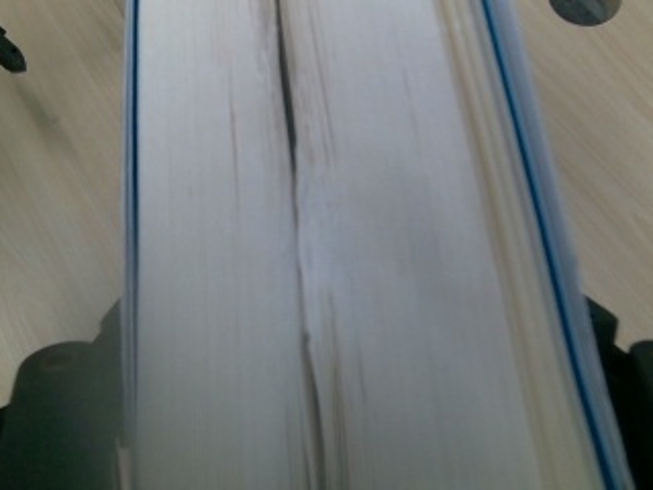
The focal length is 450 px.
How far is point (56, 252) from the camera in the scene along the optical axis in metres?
0.29

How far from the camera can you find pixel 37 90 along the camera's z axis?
314 millimetres

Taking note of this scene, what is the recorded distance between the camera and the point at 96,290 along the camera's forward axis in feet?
0.94

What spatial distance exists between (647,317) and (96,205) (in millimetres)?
361

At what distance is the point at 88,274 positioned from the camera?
28.7cm

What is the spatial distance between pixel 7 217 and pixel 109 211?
0.07m

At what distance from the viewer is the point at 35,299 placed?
0.930 feet

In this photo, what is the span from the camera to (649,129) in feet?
1.00

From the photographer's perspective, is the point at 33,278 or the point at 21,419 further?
the point at 33,278

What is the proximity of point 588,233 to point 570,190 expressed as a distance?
30mm

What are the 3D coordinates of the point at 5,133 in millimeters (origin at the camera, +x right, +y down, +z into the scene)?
(-236, -82, 307)

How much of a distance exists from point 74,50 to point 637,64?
402 mm

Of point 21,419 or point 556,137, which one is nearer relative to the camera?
point 21,419

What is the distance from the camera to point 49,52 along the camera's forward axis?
32.1 cm

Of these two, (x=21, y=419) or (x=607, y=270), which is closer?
(x=21, y=419)

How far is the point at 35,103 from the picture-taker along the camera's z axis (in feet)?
1.02

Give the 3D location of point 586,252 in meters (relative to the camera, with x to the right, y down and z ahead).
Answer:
(0.163, 0.004, 0.289)
